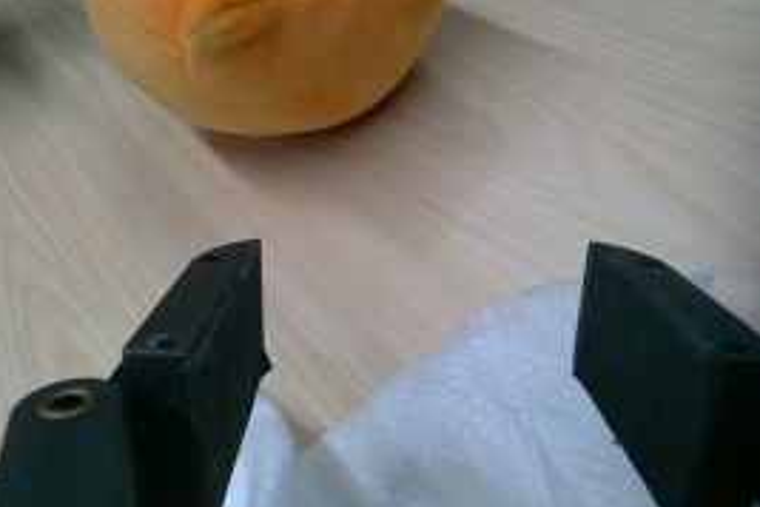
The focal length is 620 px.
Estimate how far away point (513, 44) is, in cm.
25.9
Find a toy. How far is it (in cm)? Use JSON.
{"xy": [263, 1], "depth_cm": 17.8}
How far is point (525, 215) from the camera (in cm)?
20.0
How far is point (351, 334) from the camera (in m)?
0.187
